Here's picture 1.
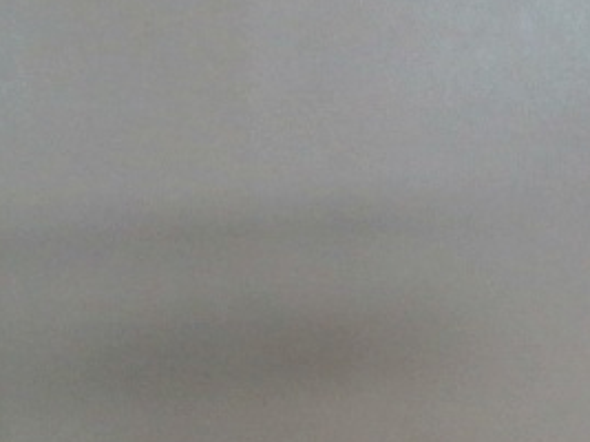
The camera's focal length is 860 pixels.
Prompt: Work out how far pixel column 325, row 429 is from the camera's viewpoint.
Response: Maybe 0.654m.

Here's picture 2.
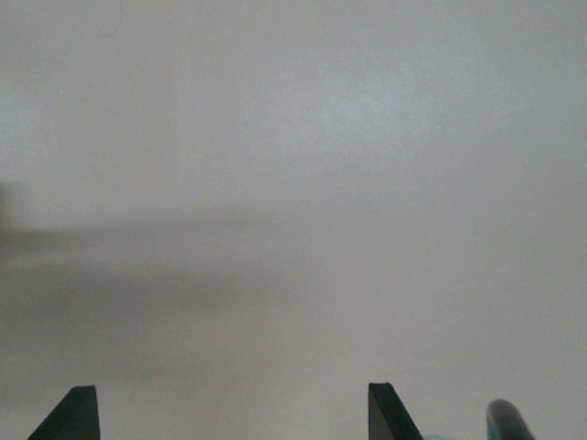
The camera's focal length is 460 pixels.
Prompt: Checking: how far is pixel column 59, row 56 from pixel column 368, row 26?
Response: Roughly 0.405m.

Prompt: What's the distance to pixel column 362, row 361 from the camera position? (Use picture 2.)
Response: It's roughly 0.656m from the lens.

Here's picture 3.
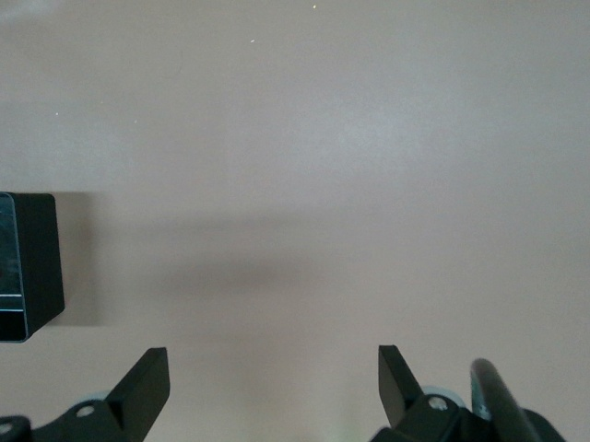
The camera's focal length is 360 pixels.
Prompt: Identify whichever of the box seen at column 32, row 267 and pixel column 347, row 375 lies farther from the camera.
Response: That would be pixel column 347, row 375.

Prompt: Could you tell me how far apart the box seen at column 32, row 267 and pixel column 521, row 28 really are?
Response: That's roughly 0.873m.

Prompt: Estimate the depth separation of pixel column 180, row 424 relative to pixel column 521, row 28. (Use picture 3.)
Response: It's 0.127m deeper.

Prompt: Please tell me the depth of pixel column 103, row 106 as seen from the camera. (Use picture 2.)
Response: The depth is 0.597m.

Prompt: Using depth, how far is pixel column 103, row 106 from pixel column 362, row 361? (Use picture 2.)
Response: roughly 0.500m

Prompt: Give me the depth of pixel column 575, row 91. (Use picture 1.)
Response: Approximately 0.587m.

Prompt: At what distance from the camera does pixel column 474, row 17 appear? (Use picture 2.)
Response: 0.594m, roughly.

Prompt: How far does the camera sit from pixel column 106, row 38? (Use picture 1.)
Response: Looks like 0.640m.

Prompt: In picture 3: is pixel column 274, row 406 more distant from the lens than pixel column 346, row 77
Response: Yes.

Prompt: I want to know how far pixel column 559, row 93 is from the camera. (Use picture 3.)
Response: The camera is 0.580m from pixel column 559, row 93.

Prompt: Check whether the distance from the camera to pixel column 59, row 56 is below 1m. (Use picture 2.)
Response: Yes.

